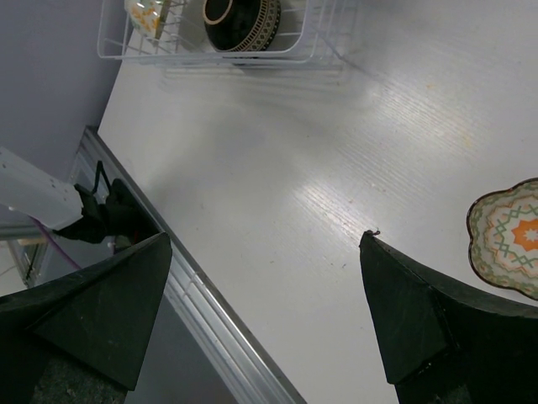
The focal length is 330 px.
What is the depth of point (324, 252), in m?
0.421
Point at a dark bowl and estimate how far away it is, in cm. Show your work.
Position in the image: (239, 25)
Endpoints: (204, 25), (277, 25)
Span in pixels = 277 − 204 = 73 px
Physical span ≈ 9.5 cm
Distance from the camera = focal length × physical span ÷ span in pixels = 330 × 9.5 ÷ 73 = 42.9 cm
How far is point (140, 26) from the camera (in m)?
0.512
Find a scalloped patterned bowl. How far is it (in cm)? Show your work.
Position in the image: (503, 218)
Endpoints: (502, 190), (502, 287)
Span in pixels = 287 − 190 = 97 px
Physical span ≈ 8.4 cm
Distance from the camera = focal length × physical span ÷ span in pixels = 330 × 8.4 ÷ 97 = 28.6 cm
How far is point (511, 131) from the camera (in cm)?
30.7
